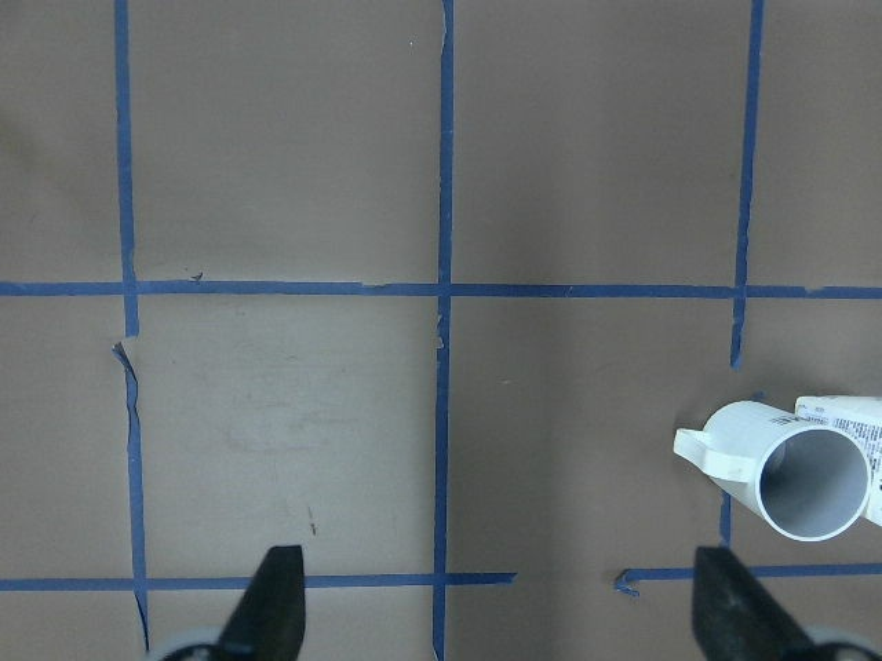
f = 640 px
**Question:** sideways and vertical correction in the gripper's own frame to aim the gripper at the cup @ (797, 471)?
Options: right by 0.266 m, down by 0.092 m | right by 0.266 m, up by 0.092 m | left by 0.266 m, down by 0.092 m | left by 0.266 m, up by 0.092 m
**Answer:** right by 0.266 m, down by 0.092 m

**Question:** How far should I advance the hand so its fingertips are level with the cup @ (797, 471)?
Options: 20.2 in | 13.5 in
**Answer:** 13.5 in

